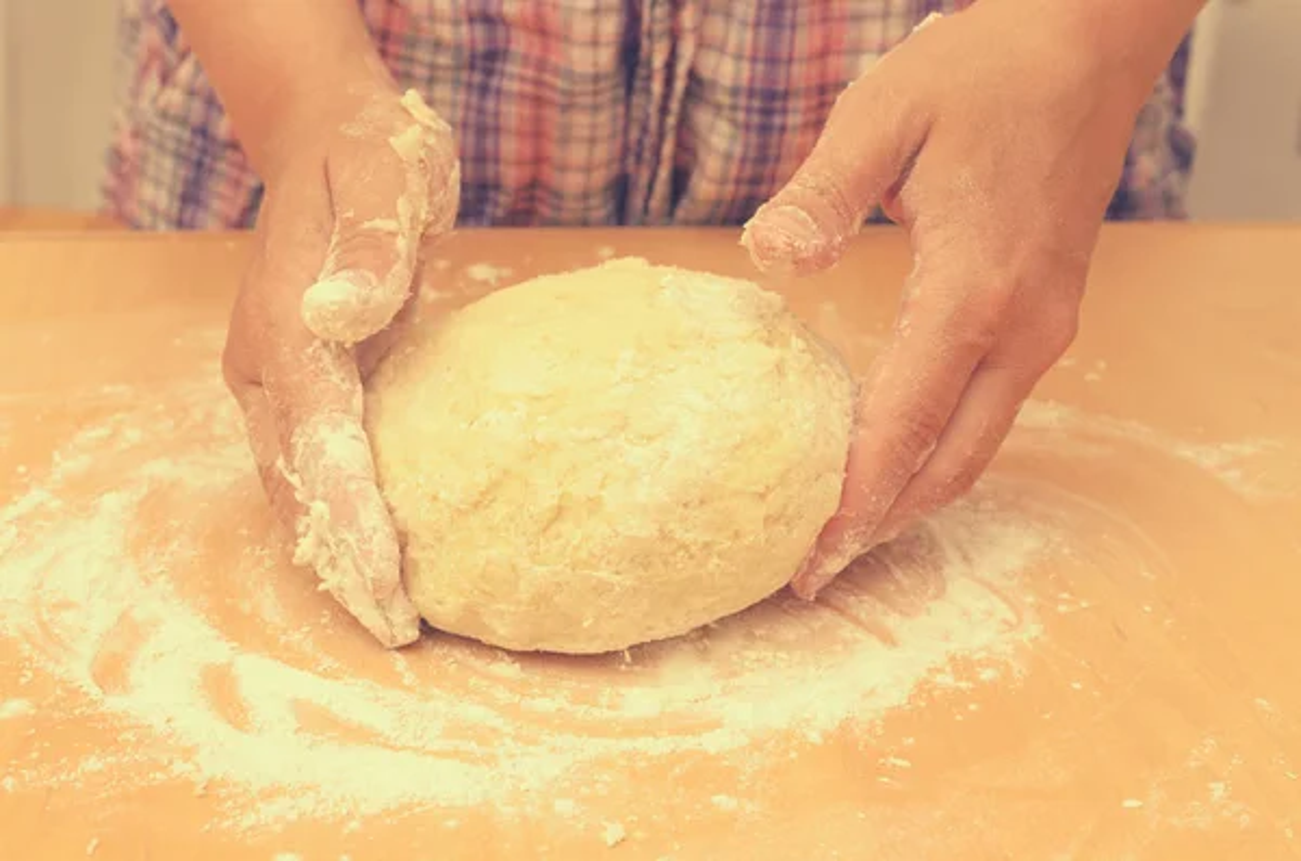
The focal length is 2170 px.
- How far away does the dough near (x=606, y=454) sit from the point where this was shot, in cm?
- About 66.4 cm.
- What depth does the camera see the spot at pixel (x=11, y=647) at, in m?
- Roughly 0.674 m from the viewpoint.
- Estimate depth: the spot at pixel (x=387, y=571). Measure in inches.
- Maybe 26.3 in.
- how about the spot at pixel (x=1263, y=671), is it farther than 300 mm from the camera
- Yes.
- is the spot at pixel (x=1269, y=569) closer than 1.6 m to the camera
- Yes.
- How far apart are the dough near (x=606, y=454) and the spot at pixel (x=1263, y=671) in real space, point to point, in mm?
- It's about 217 mm.
